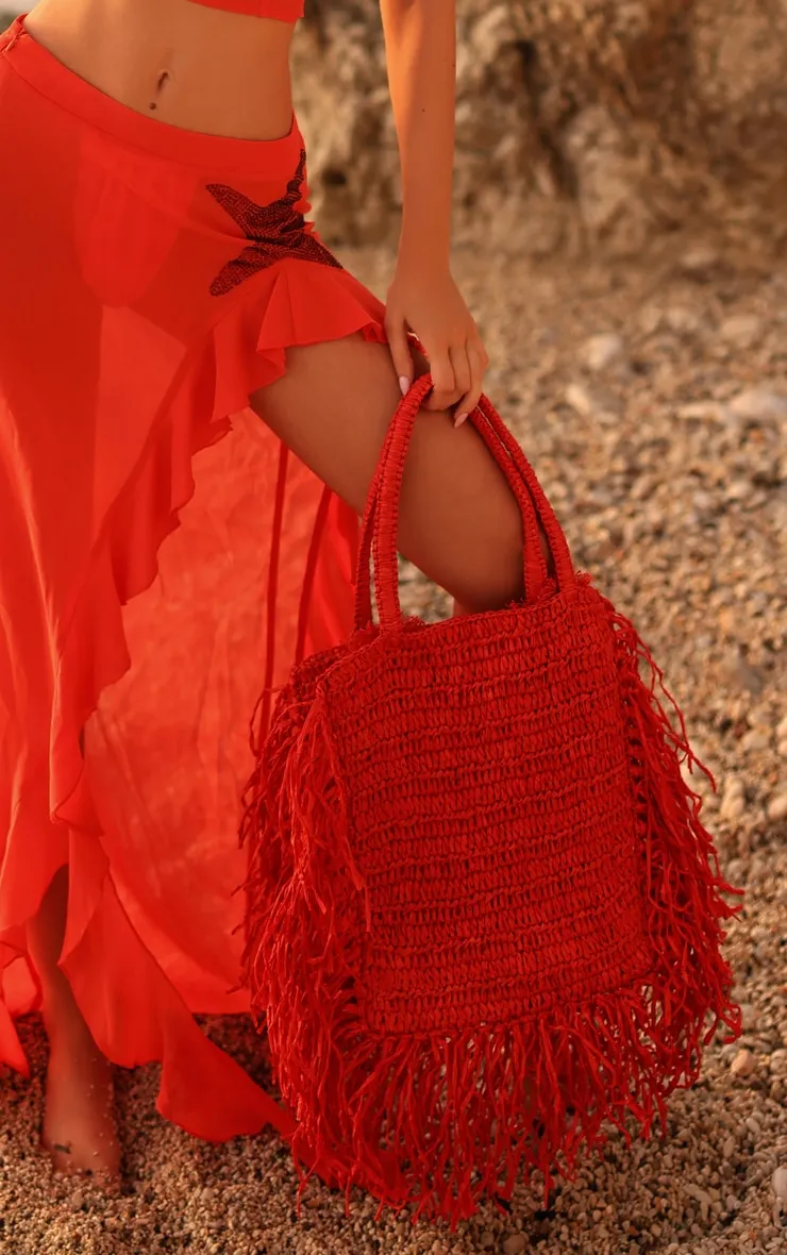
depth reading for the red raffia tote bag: 1.8 metres
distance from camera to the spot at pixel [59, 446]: 1.9 metres
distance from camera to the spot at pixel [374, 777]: 1.8 metres
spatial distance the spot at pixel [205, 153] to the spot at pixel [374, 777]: 0.5 metres
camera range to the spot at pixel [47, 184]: 1.8 metres
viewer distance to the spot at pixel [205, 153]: 1.8 metres
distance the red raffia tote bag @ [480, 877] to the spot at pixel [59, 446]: 0.5 metres
